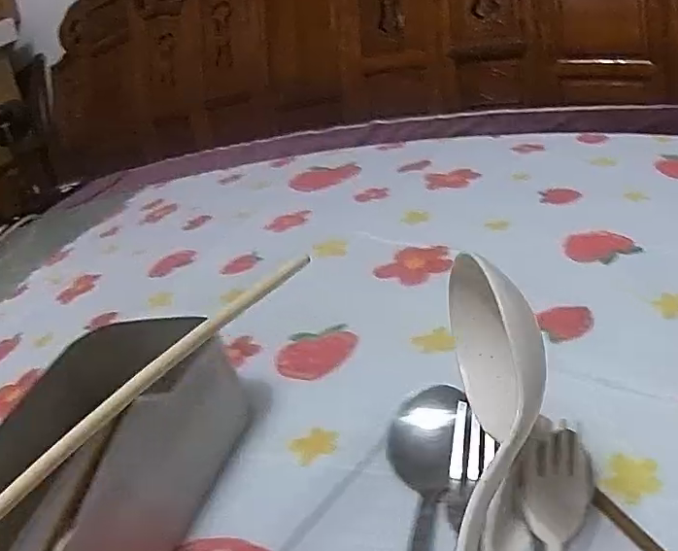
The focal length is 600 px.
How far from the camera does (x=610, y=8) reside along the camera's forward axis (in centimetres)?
108.4

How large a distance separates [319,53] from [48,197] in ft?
3.414

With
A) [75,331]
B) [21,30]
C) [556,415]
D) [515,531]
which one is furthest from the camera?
[21,30]

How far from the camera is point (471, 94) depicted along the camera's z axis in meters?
1.278

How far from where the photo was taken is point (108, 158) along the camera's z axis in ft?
6.192

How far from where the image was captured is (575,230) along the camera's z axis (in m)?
0.410

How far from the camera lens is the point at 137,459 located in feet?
0.767

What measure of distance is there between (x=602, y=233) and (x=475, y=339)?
27.8 centimetres

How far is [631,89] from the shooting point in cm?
110.0

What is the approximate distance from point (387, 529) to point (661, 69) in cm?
117.4

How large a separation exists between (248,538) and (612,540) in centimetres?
15.3

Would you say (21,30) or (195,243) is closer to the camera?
(195,243)

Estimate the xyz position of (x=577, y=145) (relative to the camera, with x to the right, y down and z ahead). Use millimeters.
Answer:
(238, -146, 584)

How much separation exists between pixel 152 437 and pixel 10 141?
1.891 metres

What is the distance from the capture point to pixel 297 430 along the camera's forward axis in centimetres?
29.6

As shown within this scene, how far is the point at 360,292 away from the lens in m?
0.406

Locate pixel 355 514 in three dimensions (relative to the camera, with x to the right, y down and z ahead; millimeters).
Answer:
(5, 99, 236)

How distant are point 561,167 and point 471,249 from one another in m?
0.177

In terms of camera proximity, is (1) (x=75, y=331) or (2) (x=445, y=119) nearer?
(1) (x=75, y=331)

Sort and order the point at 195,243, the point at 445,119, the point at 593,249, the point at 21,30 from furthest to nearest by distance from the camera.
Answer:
the point at 21,30
the point at 445,119
the point at 195,243
the point at 593,249

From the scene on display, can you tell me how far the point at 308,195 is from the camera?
0.626 meters

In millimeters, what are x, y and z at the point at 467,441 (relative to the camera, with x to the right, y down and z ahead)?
(53, 68, 235)

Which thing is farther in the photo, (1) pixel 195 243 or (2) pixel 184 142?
(2) pixel 184 142
